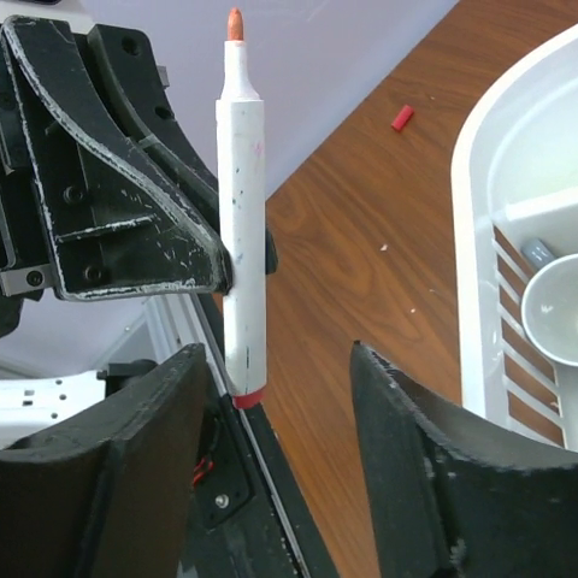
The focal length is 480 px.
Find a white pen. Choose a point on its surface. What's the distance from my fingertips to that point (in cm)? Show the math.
Where the fingertips would meet: at (275, 353), depth ≈ 14.9 cm
White pen: at (240, 113), depth ≈ 11.7 cm
Forward = object depth - fingertip depth = 11.7 - 14.9 = -3.2 cm
Right of the fingertips ≈ -0.9 cm
Down from the fingertips ≈ -6.3 cm
Distance = √(forward² + right² + down²) = √((-3.2)² + (-0.9)² + (-6.3)²) = 7.1 cm
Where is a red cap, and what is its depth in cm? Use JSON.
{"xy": [242, 402], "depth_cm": 14.8}
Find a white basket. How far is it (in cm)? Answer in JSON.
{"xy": [555, 165], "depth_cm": 33.0}
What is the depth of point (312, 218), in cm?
61.2
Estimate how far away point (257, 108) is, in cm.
11.9
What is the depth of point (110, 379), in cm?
45.0
